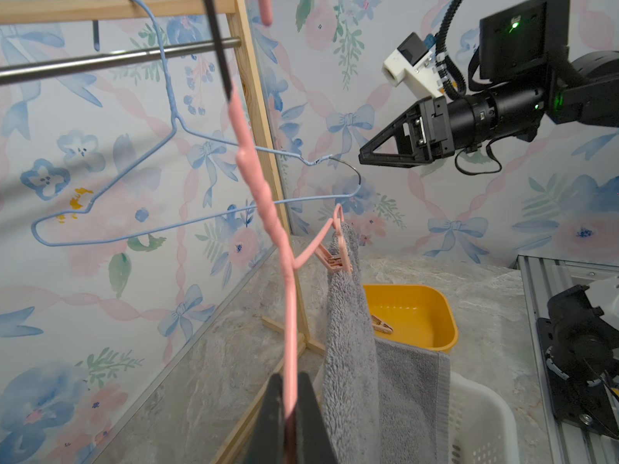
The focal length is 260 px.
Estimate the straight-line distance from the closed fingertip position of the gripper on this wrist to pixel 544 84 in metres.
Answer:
0.41

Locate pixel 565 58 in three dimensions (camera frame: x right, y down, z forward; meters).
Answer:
(0.265, -0.169, 0.296)

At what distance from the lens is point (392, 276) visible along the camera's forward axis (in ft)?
2.52

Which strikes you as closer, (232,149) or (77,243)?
(77,243)

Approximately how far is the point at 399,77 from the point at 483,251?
0.64 metres

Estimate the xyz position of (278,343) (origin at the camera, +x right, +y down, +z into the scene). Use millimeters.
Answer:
(-78, 257, 627)

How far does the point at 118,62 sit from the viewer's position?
0.21 metres

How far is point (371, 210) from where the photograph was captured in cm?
88.3

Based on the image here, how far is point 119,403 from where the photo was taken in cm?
53.6

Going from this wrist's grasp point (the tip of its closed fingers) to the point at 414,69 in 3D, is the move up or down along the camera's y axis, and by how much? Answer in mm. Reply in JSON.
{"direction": "up", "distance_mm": 243}

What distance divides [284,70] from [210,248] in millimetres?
532

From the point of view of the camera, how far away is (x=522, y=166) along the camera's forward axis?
650mm

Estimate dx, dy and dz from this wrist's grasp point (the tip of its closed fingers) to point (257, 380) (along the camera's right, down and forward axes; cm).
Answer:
(-10.8, 25.4, 46.6)

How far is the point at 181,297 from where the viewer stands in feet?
2.17

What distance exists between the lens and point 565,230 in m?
0.68

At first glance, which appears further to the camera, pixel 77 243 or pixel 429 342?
pixel 429 342

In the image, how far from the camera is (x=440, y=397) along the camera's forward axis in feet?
1.20

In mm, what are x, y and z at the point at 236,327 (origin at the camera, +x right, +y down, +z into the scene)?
(-199, 243, 685)

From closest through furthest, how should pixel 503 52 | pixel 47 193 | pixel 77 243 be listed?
1. pixel 503 52
2. pixel 47 193
3. pixel 77 243

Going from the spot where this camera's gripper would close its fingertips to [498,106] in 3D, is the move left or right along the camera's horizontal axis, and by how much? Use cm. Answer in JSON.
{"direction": "right", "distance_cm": 22.7}

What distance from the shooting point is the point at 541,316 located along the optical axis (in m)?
0.61

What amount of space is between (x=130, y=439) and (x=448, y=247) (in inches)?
36.38

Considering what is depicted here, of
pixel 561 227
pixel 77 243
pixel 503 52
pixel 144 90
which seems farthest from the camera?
pixel 561 227

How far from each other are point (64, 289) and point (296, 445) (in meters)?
0.58

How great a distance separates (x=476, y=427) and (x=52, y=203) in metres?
0.76

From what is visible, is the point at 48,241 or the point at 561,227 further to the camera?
the point at 561,227

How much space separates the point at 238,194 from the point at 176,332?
1.352ft
